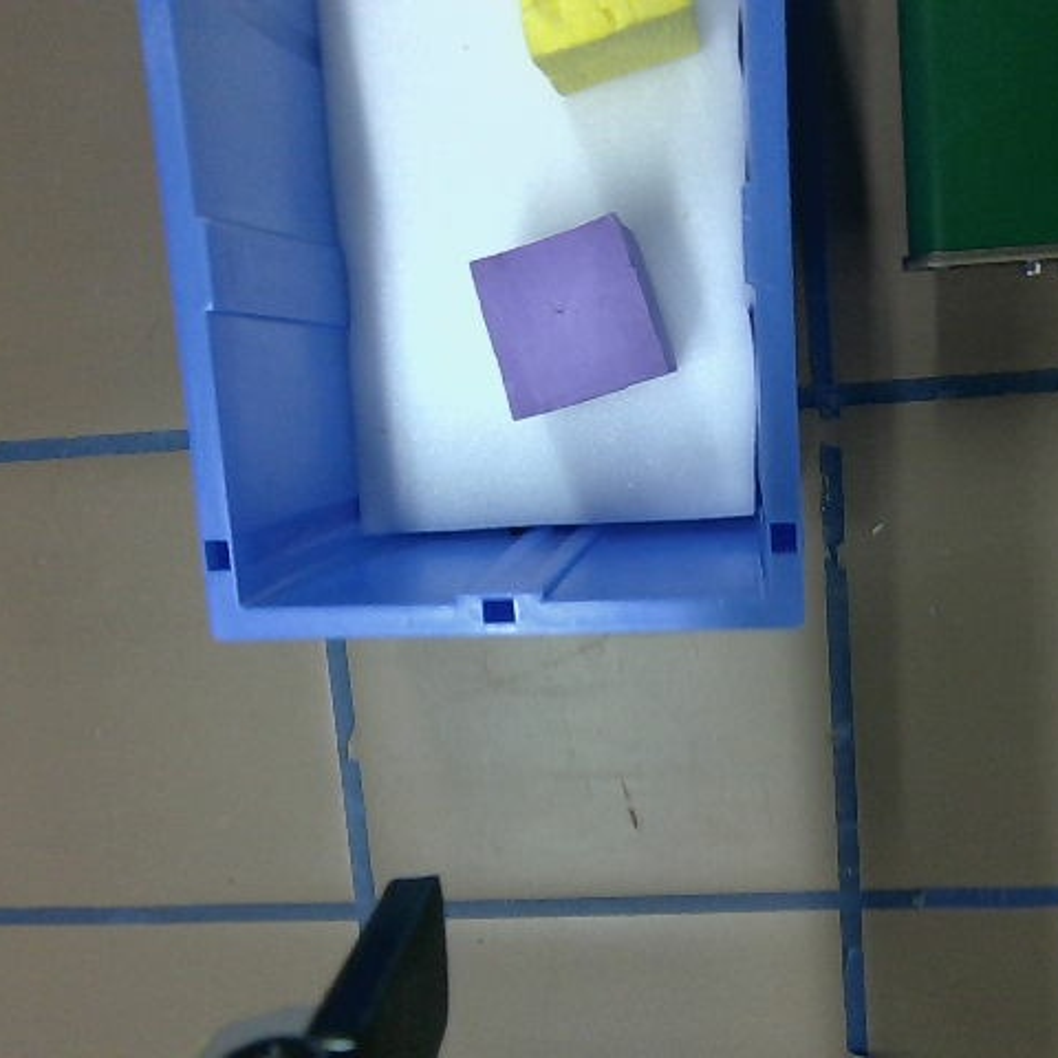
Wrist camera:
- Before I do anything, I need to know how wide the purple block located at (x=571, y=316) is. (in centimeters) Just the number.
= 6.1
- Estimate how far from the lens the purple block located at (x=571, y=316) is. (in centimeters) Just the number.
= 36.8
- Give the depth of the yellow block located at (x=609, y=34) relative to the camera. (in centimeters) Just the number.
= 35.3
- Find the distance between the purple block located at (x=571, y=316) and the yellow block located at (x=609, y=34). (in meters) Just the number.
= 0.097
